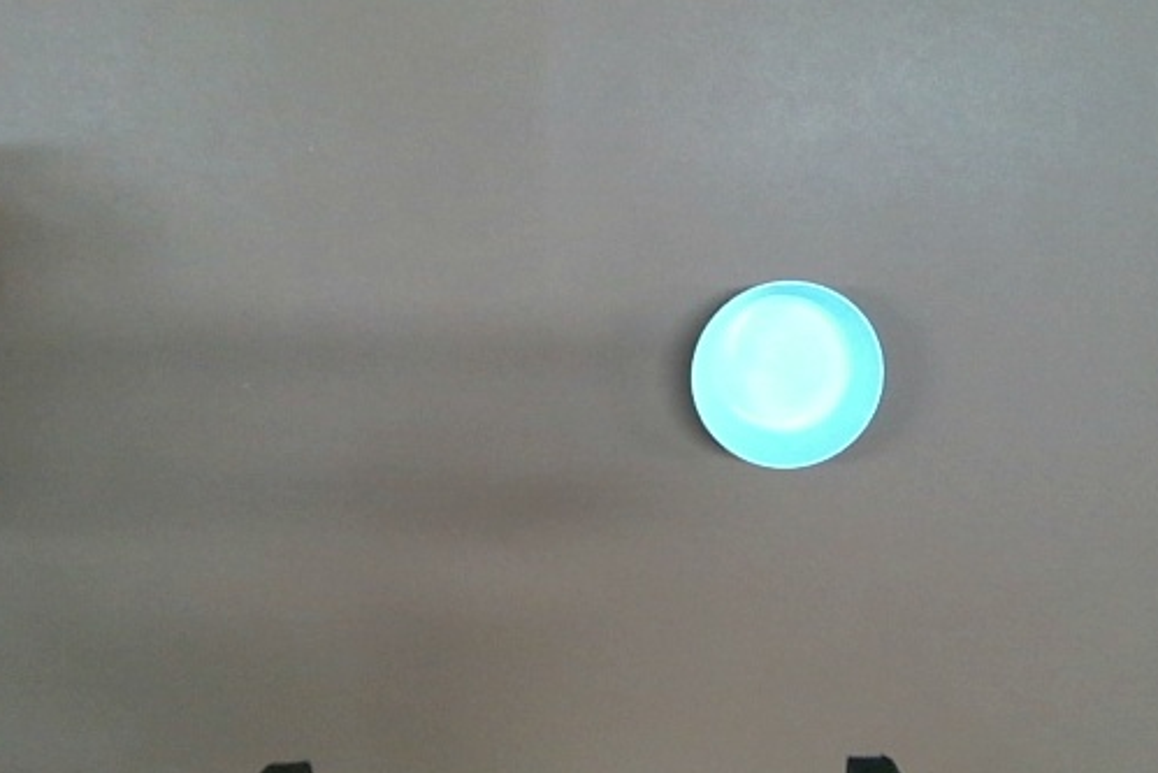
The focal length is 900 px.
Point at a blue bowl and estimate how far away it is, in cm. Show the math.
Location: (787, 360)
Opposite edges: (692, 374), (883, 374)
Span in pixels = 883 - 692 = 191 px
Physical span ≈ 12.1 cm
Distance from the camera = focal length * physical span / span in pixels = 900 * 12.1 / 191 = 57.0 cm
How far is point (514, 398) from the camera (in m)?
0.628
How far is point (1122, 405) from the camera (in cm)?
59.8
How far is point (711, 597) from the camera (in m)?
0.658
